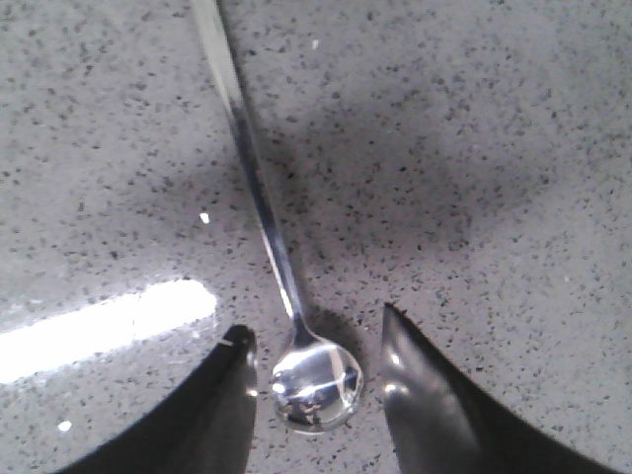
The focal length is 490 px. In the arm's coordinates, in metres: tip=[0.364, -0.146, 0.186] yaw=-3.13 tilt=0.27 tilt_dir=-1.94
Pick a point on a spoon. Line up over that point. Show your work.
Spoon: pixel (297, 337)
Where the gripper would land: (303, 286)
Offset right in the image ≈ -0.003 m
Offset up in the image ≈ -0.020 m
Image right, in the arm's axes = (cos(yaw), sin(yaw)) = (cos(-3.13), sin(-3.13)) = (-1.000, -0.012)
Image up, in the arm's axes = (-sin(yaw), cos(yaw)) = (0.012, -1.000)
Move = offset right * image right + offset up * image up = -0.003 * (-1.000, -0.012) + (-0.020) * (0.012, -1.000) = (0.003, 0.020) m
Target = tip + move = (0.364, -0.146) + (0.003, 0.020) = (0.367, -0.126) m
Length of the move = sqrt(0.003^2 + 0.020^2) = 0.02022 m
Lined up to begin with (within 0.02 m)? 0.02022 >= 0.02, so no
